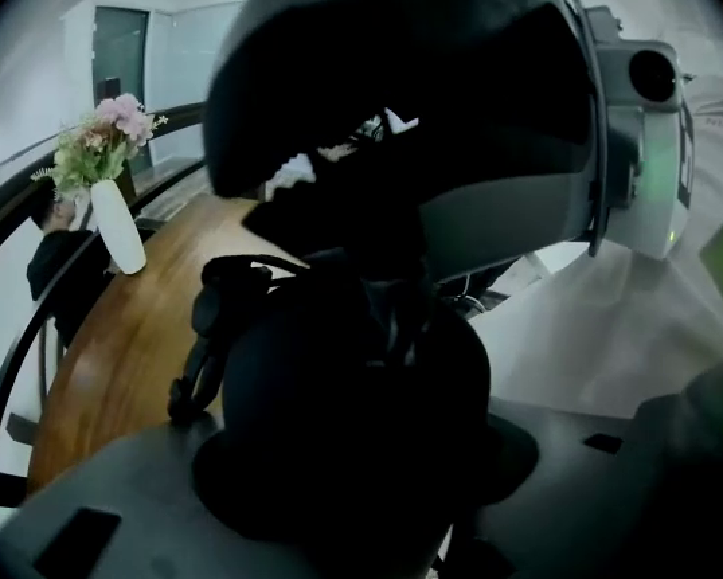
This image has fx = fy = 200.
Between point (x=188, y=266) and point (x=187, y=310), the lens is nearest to point (x=187, y=310).
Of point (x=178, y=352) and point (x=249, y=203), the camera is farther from point (x=249, y=203).
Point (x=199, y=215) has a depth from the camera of 479 mm.
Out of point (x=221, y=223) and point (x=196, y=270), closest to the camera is point (x=196, y=270).
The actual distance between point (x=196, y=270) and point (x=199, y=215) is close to 233 mm.
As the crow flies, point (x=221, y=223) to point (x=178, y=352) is 374 mm.
